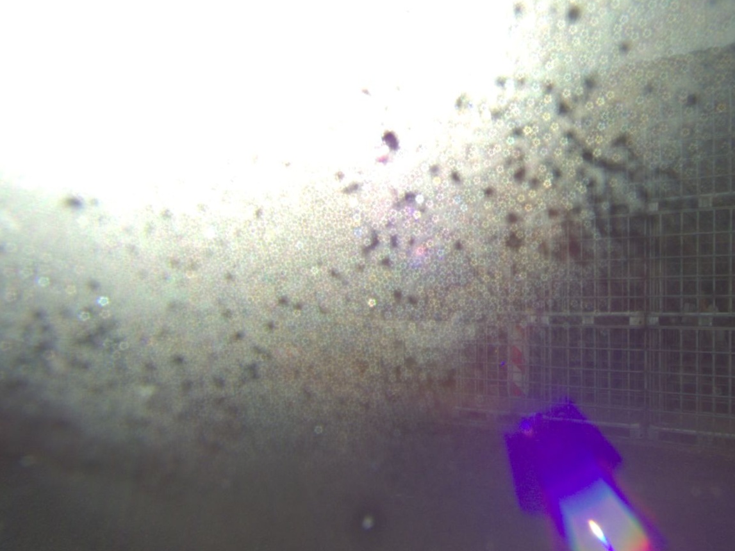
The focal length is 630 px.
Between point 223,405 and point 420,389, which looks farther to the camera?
point 420,389

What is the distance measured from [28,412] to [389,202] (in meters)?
13.0

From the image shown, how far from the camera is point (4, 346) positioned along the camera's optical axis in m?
16.8

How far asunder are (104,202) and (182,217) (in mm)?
2880

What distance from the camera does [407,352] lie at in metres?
9.82

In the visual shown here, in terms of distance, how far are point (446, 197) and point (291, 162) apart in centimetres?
486

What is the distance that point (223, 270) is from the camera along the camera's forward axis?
12677mm

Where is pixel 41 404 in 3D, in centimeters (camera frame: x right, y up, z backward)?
(-470, -183, -997)

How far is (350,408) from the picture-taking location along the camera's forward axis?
852 centimetres

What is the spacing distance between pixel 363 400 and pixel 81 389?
5266mm

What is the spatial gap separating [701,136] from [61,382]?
11.3m

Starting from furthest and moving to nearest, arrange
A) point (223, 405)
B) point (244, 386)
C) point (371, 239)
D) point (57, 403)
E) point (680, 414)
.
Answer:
point (371, 239) > point (244, 386) > point (57, 403) > point (223, 405) > point (680, 414)

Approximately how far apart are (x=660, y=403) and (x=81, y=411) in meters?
7.61

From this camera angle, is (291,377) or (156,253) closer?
(291,377)

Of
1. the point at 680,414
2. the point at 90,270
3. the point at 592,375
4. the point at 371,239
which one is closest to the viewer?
the point at 680,414

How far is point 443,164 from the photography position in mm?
13712

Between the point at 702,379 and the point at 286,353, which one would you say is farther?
the point at 286,353

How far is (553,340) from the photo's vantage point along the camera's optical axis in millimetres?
6847

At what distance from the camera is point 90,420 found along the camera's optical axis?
8604 mm

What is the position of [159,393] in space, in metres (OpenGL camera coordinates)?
(-3.35, -1.85, -10.86)

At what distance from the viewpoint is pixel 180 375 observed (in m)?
13.3

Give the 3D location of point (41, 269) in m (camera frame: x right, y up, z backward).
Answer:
(-10.97, 0.17, -23.44)

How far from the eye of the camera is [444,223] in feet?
74.7
